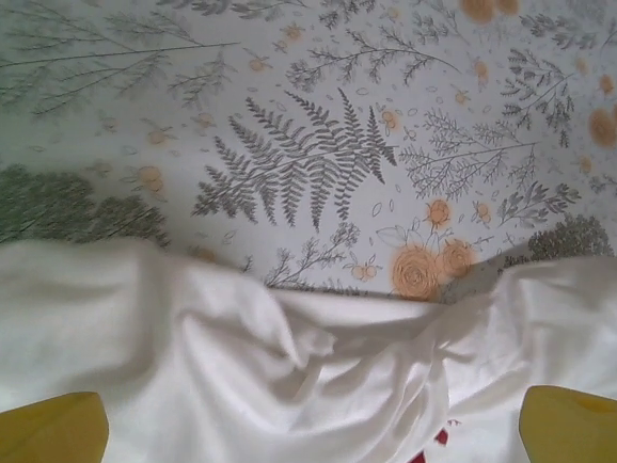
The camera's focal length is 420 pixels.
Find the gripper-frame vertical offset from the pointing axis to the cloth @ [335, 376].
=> 9.1 cm down
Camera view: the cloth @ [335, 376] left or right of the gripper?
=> right
